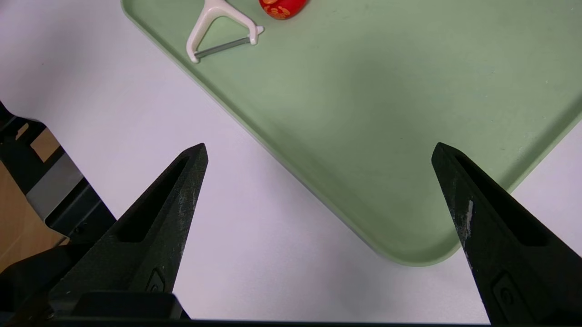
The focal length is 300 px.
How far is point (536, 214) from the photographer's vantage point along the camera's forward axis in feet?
0.629

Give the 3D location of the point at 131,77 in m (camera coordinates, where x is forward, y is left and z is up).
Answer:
(0.289, 0.159, 0.087)

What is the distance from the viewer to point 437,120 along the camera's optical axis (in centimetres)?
21.4

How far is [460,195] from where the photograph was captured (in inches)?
3.68

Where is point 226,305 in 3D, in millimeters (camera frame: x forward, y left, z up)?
(229, 53, -110)

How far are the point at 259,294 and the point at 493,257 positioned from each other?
0.183m

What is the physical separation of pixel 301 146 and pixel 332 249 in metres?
0.082

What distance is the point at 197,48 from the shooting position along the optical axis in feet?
0.895

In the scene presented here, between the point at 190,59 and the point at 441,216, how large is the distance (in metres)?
0.249

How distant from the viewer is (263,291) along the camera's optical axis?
0.224 metres

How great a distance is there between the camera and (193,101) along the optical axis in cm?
26.7

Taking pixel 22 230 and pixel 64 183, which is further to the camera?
pixel 22 230

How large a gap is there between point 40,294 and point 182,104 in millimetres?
214

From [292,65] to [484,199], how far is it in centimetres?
19.8

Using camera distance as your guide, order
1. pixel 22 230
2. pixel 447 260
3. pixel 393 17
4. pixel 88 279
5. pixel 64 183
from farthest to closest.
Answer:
pixel 22 230 → pixel 64 183 → pixel 393 17 → pixel 447 260 → pixel 88 279

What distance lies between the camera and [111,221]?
16.04 inches

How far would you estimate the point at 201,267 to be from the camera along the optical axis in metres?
0.239

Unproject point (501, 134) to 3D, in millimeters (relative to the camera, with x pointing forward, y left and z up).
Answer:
(202, -144, 21)

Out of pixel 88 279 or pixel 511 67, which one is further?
pixel 511 67

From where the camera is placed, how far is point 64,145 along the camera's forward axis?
29.4 centimetres

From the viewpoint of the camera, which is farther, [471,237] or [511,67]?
[511,67]

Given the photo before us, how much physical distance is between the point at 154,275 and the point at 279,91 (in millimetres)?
196

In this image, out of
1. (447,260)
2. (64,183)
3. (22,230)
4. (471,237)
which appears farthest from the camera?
(22,230)
